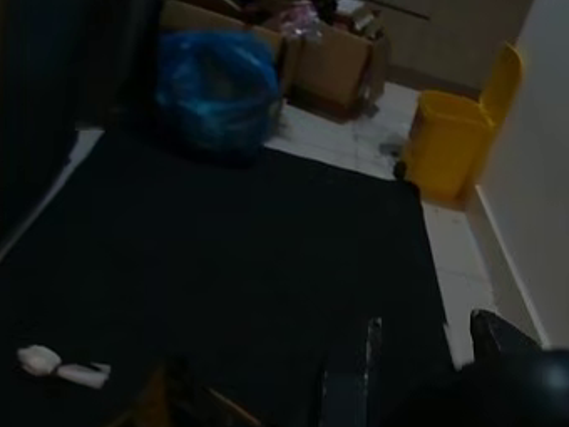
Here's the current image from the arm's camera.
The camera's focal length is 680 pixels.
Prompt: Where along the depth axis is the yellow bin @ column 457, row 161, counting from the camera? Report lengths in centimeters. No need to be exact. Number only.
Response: 186

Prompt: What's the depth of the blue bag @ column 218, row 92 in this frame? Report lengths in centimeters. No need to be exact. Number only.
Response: 167

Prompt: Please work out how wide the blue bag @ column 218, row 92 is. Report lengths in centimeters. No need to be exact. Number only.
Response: 30

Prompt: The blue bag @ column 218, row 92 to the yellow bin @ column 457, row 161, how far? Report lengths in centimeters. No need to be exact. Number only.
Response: 66

